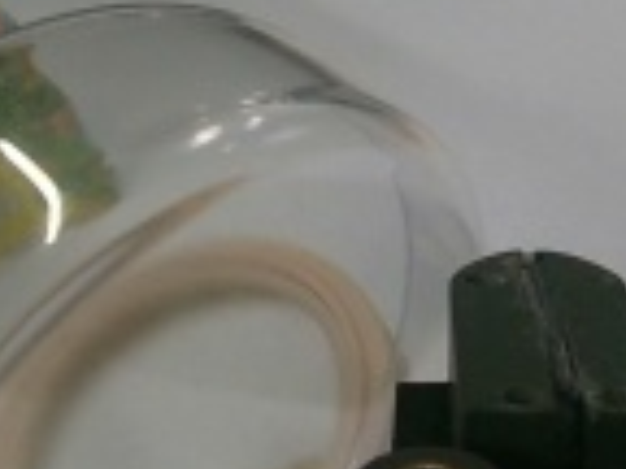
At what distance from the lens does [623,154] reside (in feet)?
0.938

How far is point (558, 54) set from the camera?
325 mm

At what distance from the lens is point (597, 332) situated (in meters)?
0.089

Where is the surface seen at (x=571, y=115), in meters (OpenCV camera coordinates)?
(0.086, -0.039, 0.304)

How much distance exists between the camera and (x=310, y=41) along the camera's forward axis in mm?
380

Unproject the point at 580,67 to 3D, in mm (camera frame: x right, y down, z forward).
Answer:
(92, -57, 317)

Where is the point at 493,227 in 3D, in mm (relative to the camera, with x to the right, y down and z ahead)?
(56, -2, 287)

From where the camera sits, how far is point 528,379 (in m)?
0.082

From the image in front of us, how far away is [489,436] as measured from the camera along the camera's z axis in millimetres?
78

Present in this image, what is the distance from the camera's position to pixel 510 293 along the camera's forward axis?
102mm

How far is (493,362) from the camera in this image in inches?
3.35

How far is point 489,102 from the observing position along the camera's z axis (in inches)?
12.70
